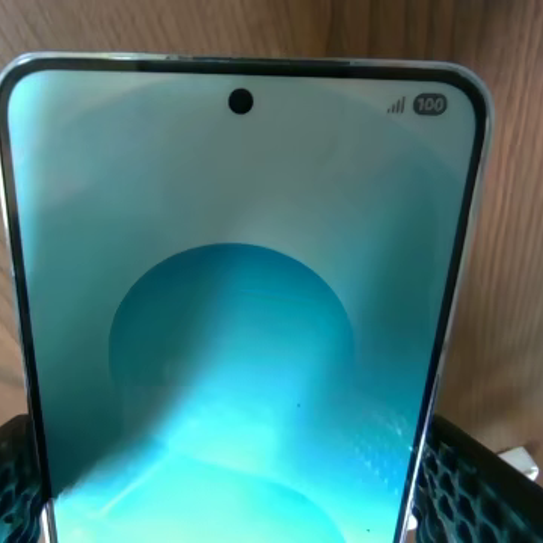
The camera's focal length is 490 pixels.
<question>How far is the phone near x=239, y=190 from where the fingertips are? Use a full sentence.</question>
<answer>From the fingertips, the distance to the phone near x=239, y=190 comes to 0.051 m.</answer>
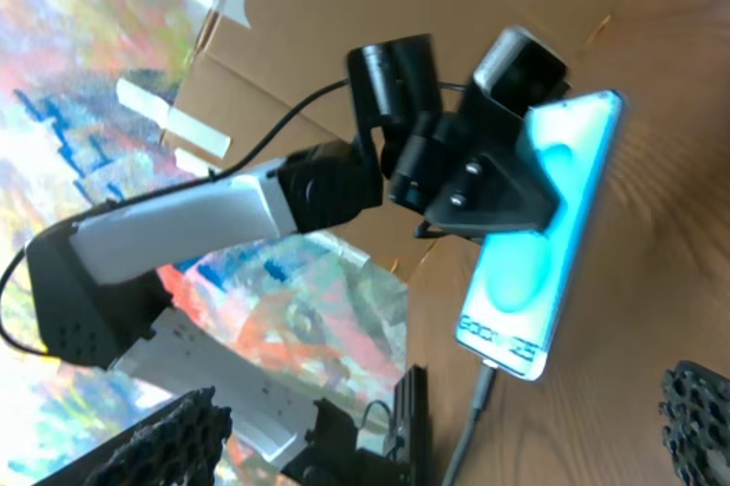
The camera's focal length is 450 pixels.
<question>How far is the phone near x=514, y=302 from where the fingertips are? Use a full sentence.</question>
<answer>From the fingertips, the distance to the phone near x=514, y=302 comes to 0.139 m.</answer>
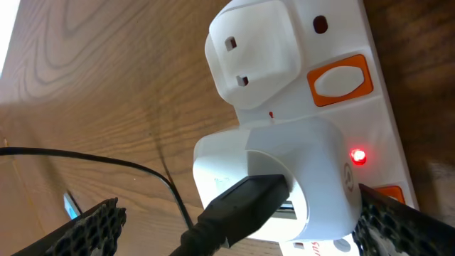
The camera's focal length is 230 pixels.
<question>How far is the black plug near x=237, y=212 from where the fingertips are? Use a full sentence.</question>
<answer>From the fingertips, the distance to the black plug near x=237, y=212 comes to 0.038 m.</answer>
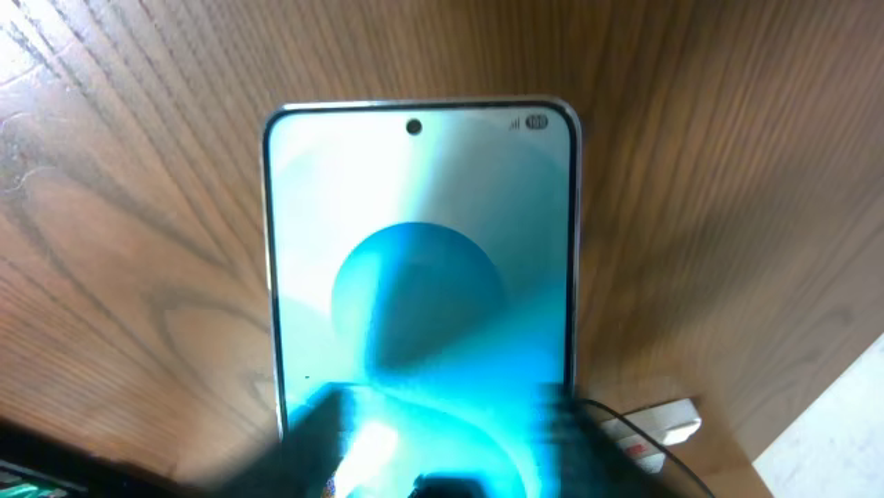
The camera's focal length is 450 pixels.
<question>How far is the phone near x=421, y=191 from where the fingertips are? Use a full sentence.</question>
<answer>From the fingertips, the distance to the phone near x=421, y=191 comes to 0.047 m.</answer>
